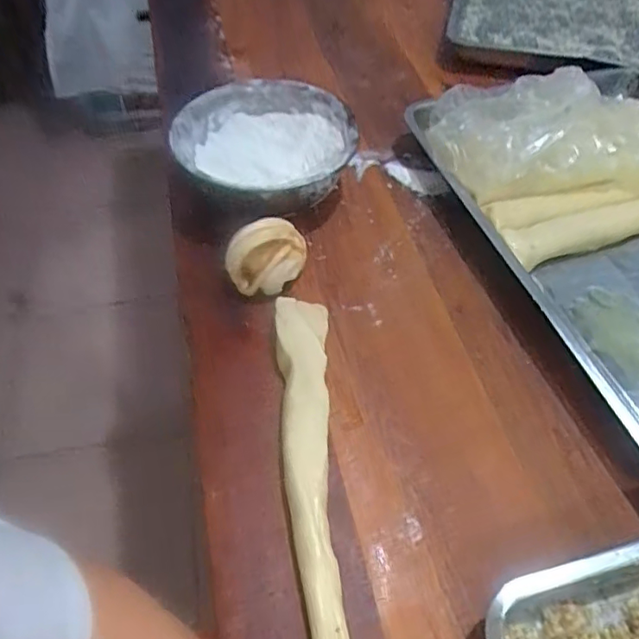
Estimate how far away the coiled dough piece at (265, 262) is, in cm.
61.1
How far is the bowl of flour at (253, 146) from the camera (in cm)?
72.3
